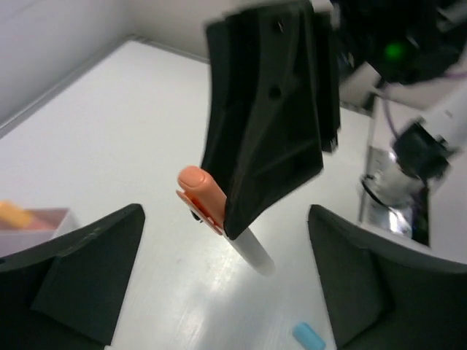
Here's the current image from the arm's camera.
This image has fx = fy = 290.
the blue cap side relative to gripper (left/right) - right
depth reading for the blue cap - 39.1 centimetres
